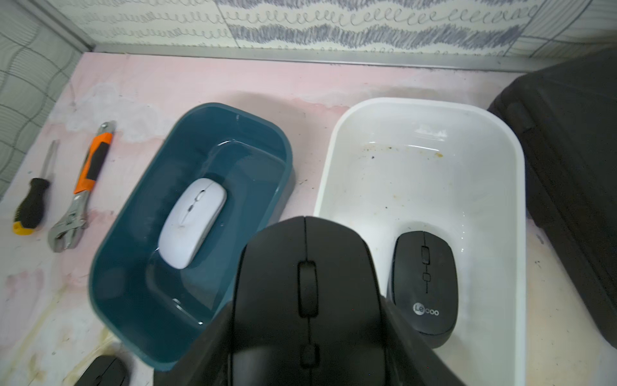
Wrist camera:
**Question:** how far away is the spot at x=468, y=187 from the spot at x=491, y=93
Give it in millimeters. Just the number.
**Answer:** 124

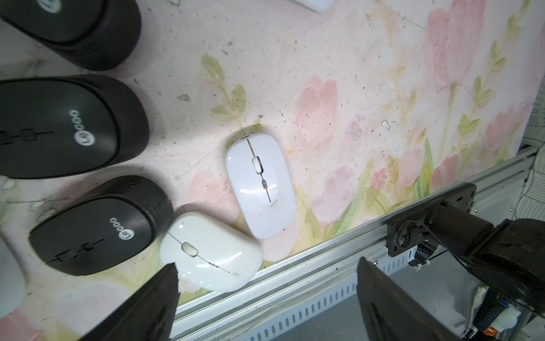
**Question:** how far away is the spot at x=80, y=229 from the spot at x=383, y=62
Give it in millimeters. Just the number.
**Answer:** 315

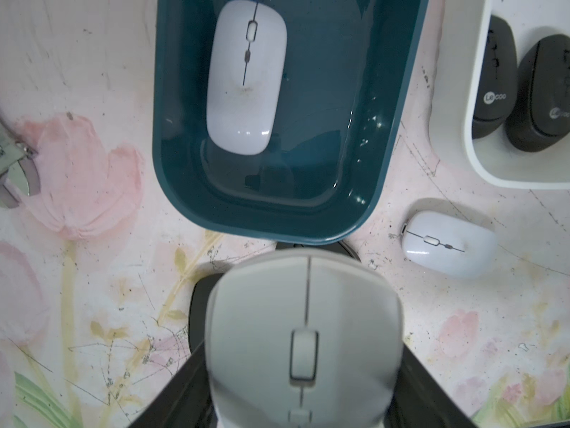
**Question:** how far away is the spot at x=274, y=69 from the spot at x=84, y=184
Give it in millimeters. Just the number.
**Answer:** 198

